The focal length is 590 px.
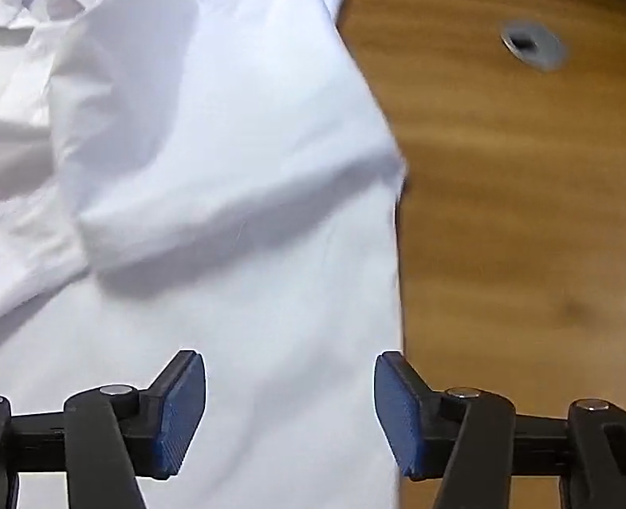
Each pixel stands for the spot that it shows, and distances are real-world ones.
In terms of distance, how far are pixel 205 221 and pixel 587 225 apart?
236 mm

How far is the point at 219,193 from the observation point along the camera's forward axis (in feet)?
0.996

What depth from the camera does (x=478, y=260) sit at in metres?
0.335

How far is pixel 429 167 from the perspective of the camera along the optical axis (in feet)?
1.213

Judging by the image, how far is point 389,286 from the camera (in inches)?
11.92

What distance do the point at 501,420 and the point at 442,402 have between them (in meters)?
0.014

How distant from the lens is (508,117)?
40.0cm

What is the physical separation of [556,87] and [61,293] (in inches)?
14.77

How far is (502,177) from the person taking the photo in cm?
36.9

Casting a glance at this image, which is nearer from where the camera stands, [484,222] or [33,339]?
[33,339]

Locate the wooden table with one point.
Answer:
(585, 247)

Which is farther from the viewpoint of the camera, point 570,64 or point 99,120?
point 570,64

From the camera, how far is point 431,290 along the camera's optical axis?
32.3 centimetres

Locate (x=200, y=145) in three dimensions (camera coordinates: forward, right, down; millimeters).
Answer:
(323, -62, -60)

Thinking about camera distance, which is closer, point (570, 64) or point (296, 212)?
point (296, 212)

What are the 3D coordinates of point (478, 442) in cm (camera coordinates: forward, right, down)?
(7.9, 2.3, 2.6)

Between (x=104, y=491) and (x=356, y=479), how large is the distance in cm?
19.9

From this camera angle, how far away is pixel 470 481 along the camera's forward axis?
6.9 centimetres
